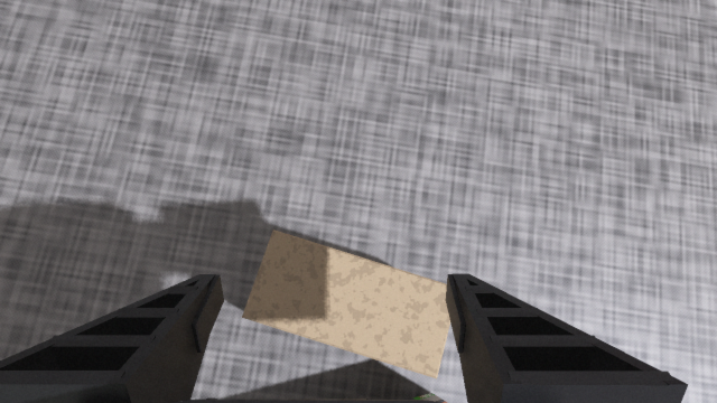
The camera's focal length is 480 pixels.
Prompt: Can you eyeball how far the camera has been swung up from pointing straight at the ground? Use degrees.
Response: 15 degrees

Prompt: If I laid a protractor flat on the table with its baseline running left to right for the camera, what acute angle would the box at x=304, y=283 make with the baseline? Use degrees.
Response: 17 degrees

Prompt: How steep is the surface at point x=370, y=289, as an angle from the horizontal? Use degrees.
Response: 0 degrees

